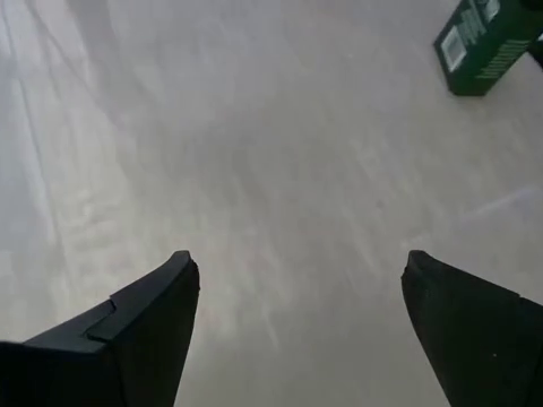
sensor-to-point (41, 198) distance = 20.7 cm
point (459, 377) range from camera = 8.0 cm
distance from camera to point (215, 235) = 21.2 cm
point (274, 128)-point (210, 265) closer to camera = point (210, 265)
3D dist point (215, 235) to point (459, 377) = 15.3 cm
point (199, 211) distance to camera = 21.7 cm
